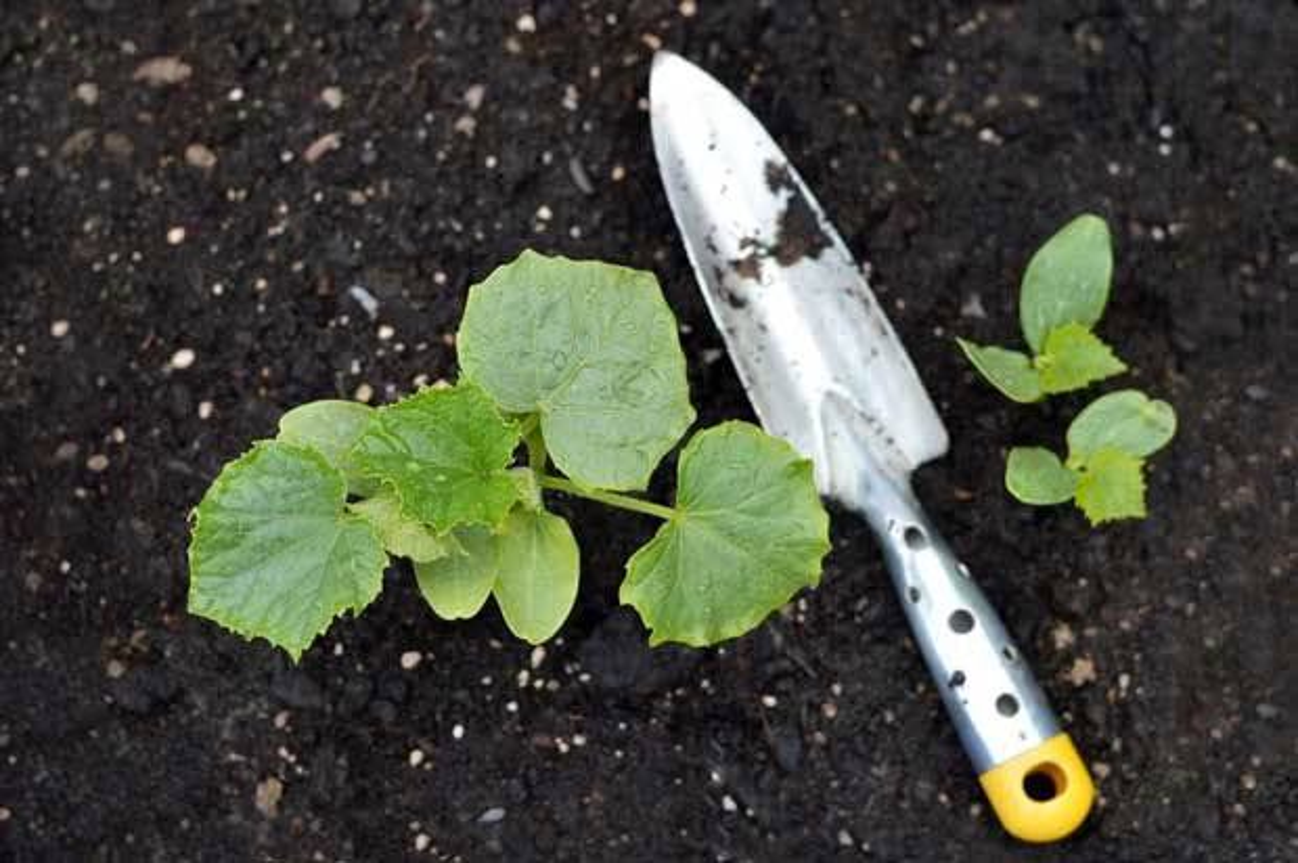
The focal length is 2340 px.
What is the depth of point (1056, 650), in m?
0.835
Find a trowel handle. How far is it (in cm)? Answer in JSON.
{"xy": [987, 683], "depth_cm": 79.1}
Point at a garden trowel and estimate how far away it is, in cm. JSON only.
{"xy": [851, 424], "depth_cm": 81.9}
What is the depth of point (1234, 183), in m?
0.874
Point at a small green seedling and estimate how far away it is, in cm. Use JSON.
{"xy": [490, 510], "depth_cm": 69.5}
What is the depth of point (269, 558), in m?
0.704
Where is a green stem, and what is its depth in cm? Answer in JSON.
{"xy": [608, 497], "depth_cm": 73.5}
